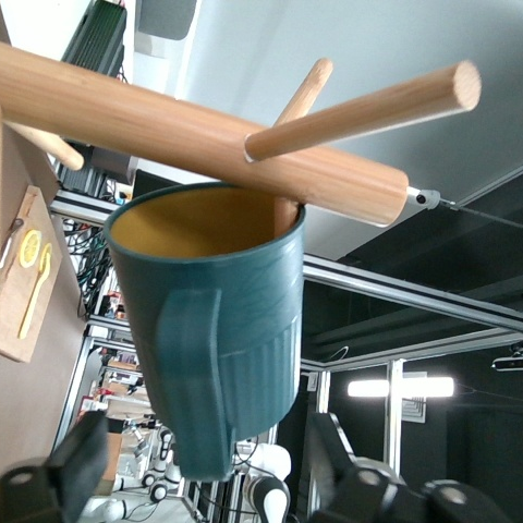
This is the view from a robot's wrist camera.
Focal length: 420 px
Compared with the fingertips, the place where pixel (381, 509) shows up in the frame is lower.
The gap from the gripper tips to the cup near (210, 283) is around 6.1cm.
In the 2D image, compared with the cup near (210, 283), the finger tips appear lower.
